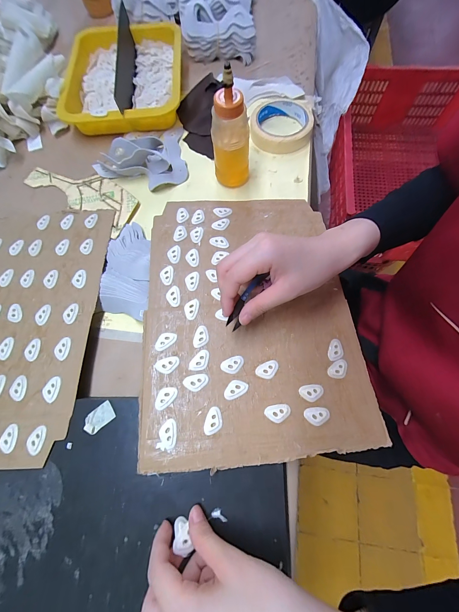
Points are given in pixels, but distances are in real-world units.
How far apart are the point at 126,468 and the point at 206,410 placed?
0.096 metres

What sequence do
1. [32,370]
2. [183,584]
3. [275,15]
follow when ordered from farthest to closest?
[275,15], [32,370], [183,584]

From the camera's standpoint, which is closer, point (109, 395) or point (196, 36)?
point (109, 395)

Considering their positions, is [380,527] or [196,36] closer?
[196,36]

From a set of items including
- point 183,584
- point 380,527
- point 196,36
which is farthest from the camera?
point 380,527

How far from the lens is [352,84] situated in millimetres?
645

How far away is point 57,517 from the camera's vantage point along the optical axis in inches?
9.30

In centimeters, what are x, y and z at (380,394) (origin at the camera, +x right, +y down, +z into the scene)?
(21.7, 12.7, 35.8)

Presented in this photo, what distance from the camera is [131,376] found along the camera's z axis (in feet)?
0.982

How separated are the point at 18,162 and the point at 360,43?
804 millimetres

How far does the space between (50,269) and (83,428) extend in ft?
0.684

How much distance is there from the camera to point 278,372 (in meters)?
0.271

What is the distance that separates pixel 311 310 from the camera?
30.2 cm

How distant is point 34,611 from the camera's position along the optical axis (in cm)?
21.5

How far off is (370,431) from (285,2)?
2.738 ft

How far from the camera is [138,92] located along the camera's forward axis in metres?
0.429

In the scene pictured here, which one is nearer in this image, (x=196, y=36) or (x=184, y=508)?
(x=184, y=508)

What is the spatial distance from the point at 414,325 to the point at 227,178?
0.311 meters

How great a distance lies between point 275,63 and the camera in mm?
470

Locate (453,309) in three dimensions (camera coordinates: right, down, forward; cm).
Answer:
(21.8, 0.3, 24.2)

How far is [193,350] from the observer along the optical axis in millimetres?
275

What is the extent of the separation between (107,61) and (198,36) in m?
0.179

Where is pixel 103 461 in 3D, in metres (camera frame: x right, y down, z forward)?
(-0.126, 0.156, 0.250)
